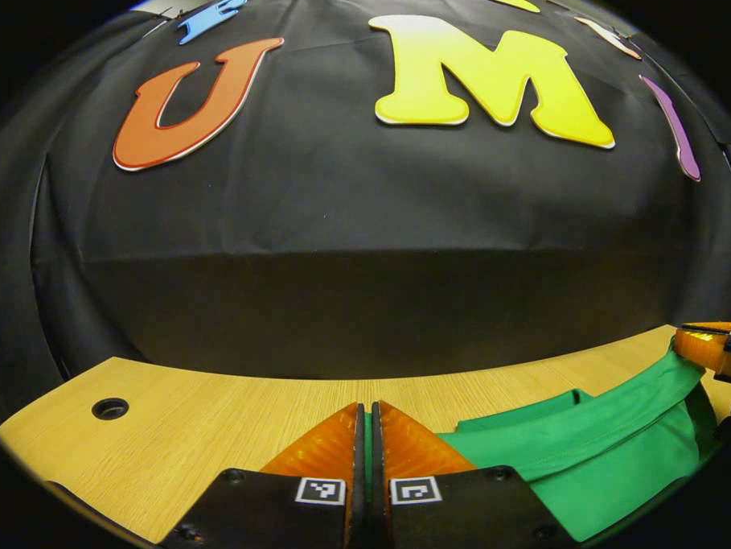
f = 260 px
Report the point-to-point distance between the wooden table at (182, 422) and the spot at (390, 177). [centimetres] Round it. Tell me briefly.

Roughly 35 centimeters in a straight line.

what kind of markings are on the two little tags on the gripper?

Black-and-white square marker patterns

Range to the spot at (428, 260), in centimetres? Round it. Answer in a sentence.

Its depth is about 23 centimeters.

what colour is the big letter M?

Yellow

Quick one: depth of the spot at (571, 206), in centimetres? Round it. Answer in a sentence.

Its depth is about 22 centimeters.

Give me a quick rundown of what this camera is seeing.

A gripper with its fingers together is over a light wood table, with some green fabric lying to the right. Another orange fingertip is at the right edge by the fabric. Behind the table is a black covering with big colourful letters on it.

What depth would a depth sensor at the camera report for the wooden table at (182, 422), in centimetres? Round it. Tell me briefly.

About 17 centimeters.

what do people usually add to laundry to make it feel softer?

Fabric softener

